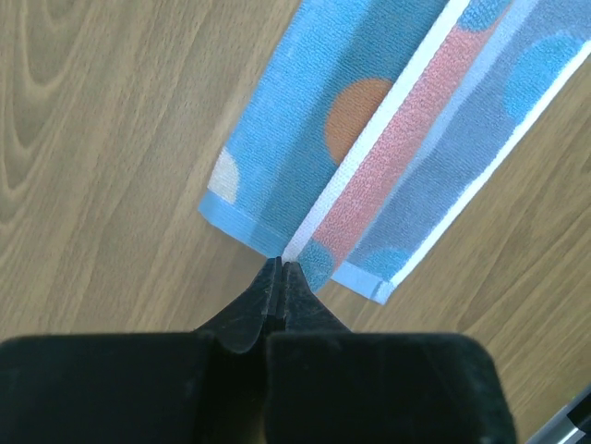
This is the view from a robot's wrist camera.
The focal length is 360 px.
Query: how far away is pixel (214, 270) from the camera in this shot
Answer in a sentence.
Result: Pixel (214, 270) sits about 22.2 cm away.
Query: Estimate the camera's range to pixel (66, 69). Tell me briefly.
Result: Depth: 18.5 cm.
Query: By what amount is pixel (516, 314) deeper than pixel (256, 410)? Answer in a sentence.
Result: Pixel (516, 314) is farther by 16.7 cm.
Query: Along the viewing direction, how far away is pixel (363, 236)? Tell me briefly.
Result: Around 20.4 cm.
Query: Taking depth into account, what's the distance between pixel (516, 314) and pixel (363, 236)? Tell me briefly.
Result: Straight line: 11.8 cm.
